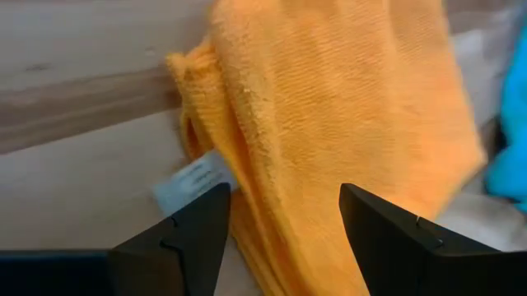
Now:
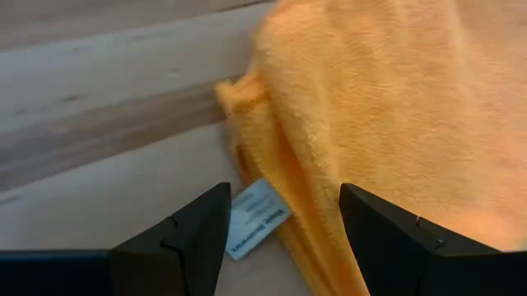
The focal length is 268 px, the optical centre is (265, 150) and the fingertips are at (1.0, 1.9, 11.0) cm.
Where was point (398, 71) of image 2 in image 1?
[338, 64]
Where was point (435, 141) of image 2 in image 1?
[366, 132]
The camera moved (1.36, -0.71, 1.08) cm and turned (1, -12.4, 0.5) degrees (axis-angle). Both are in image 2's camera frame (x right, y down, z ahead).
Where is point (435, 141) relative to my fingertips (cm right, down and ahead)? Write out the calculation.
Match in image 1: (366, 132)
Lens distortion: small
With the camera's turn undone = (366, 132) rotated by (-1, 12.4, -0.5) degrees = (439, 134)
Shift in y = 134 - 141 = -7 px, too small to triangulate
Depth ~ 13.9 cm
Right of the camera = (x - centre x) * depth / focal length = (435 - 265) * 13.9 / 268 = 8.8 cm
Down from the camera = (y - centre y) * depth / focal length = (141 - 150) * 13.9 / 268 = -0.5 cm
Offset = (right, down, depth) - fingertips = (8.8, -0.5, 13.9) - (1.0, 1.9, 11.0) = (7.8, -2.4, 2.9) cm
Would the fingertips close on that exact spot? no
